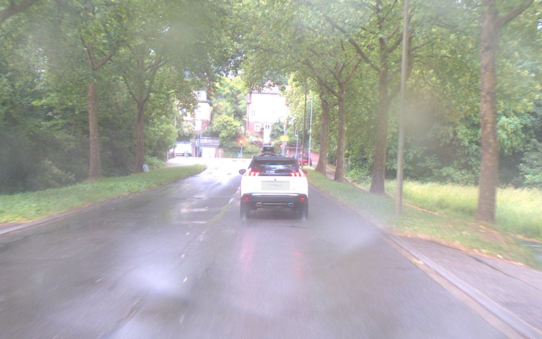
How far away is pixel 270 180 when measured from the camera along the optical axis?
16812mm

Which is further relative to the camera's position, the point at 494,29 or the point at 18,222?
the point at 494,29

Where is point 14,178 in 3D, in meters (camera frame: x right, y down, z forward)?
(-15.60, 0.53, 42.60)

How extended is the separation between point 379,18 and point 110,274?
67.5 ft

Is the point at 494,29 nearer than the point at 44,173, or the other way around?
the point at 494,29

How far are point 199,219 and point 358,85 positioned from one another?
3070 centimetres

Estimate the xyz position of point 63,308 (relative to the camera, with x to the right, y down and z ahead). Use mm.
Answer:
(-2073, 1328, 6984)

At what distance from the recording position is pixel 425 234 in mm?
14002

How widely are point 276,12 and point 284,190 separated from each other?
11.2m

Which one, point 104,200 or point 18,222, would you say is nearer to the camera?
point 18,222

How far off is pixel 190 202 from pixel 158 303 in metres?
9.42

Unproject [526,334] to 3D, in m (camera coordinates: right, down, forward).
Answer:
(2.31, 1.42, 6.13)

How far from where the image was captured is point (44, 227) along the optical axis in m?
14.7

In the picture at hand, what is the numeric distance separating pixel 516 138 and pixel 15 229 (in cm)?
5342

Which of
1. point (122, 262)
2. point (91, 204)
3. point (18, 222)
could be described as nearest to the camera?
point (122, 262)

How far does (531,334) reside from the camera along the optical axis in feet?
20.1

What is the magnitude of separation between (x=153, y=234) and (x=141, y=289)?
18.3ft

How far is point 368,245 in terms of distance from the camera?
12.4 metres

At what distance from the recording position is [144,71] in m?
51.1

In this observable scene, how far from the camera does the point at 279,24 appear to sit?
31041 mm

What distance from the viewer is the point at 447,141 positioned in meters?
63.1

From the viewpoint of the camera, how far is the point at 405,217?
16.4 meters

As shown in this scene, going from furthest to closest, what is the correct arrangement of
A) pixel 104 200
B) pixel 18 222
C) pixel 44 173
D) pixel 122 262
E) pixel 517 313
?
pixel 44 173
pixel 104 200
pixel 18 222
pixel 122 262
pixel 517 313
